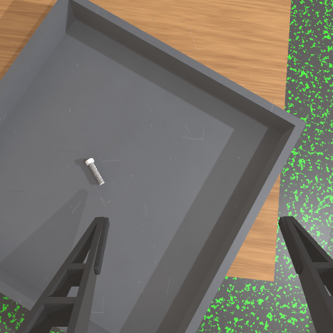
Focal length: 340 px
Q: What's the z-distance of the bolt at x=94, y=170 from the camera, in centimeters? Return JSON.
A: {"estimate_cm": 31.5}
Q: How far away does the tray at x=148, y=156 sit from the point where this was shot, in centimeters? Return JSON.
A: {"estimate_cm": 32.4}
Q: Check: the spot at x=190, y=55 nearer than 20 cm to camera? Return JSON.
A: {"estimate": false}
